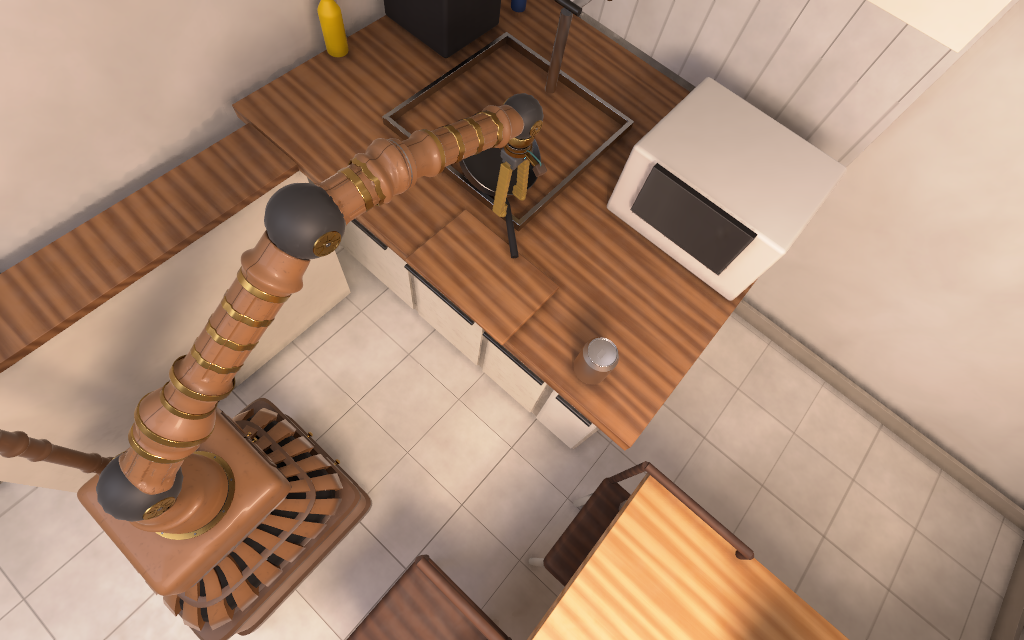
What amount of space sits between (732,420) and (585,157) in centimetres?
138.3

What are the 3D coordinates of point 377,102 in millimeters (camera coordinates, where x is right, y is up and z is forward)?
(-427, 690, 1628)

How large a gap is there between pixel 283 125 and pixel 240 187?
0.240 meters

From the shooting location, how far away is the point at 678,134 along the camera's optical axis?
1.345 m

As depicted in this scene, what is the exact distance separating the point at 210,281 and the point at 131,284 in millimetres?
237

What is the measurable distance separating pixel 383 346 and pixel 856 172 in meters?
1.893

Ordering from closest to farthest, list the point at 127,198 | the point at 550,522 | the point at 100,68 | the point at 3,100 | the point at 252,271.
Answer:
the point at 252,271 → the point at 3,100 → the point at 100,68 → the point at 127,198 → the point at 550,522

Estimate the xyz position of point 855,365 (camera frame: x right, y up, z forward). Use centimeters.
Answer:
(152.7, -20.2, 228.0)

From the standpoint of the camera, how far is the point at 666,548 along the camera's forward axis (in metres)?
1.302

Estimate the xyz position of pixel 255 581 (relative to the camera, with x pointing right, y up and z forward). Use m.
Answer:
(-0.746, -0.761, 1.492)

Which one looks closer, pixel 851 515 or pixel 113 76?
pixel 113 76

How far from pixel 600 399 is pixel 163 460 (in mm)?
952

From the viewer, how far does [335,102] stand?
160.9cm

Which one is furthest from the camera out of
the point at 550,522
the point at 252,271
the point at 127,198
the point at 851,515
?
the point at 851,515

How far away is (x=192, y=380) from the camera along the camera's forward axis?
3.035 ft

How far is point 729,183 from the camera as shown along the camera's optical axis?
1295 mm

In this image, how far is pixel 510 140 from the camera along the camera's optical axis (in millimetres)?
1194

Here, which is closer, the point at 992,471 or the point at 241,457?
the point at 241,457

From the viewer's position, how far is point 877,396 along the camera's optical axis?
7.598ft

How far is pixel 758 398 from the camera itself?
2.341 metres

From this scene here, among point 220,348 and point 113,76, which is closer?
point 220,348

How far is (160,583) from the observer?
120.5 centimetres

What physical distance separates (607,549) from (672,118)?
1131mm
